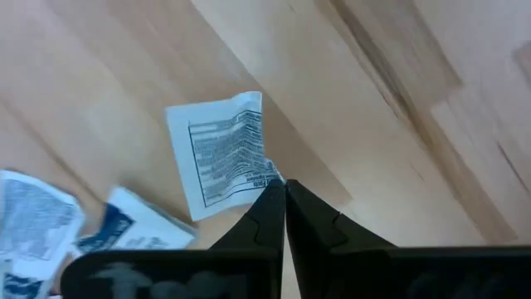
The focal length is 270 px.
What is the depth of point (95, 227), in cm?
13.3
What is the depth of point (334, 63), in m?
0.100
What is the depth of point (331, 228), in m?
0.066
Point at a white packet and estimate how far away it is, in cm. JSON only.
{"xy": [227, 171], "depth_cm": 11.5}
